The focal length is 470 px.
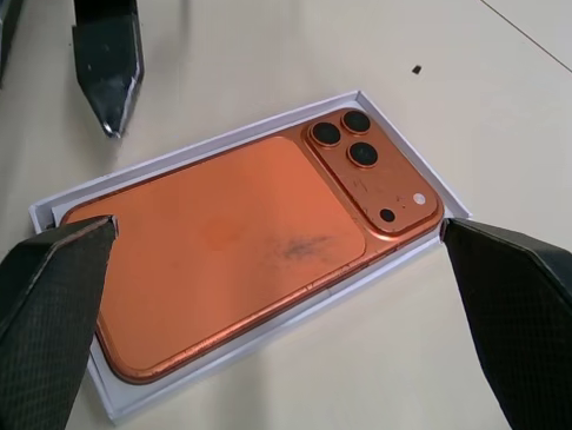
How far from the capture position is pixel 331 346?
0.636 ft

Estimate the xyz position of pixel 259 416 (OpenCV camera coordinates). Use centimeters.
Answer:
(-1.0, 7.5, 17.6)

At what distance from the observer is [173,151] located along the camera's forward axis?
0.24 m

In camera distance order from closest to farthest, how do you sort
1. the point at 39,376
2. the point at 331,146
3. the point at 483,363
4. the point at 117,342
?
1. the point at 39,376
2. the point at 483,363
3. the point at 117,342
4. the point at 331,146

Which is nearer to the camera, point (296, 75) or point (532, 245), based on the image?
point (532, 245)

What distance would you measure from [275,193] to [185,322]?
0.239ft

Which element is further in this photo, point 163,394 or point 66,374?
point 163,394

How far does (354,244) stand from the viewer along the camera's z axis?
207 mm

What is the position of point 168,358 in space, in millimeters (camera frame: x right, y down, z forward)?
(-42, 51, 166)

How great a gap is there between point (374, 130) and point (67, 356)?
0.666ft

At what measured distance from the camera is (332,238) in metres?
0.21

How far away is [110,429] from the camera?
0.16 m

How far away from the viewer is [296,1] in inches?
12.54

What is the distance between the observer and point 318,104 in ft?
0.87

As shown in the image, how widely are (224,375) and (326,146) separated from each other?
0.12 m

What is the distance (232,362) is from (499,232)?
0.407ft

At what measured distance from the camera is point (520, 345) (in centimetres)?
7.7

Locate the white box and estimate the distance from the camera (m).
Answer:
[194, 151], 0.224 m
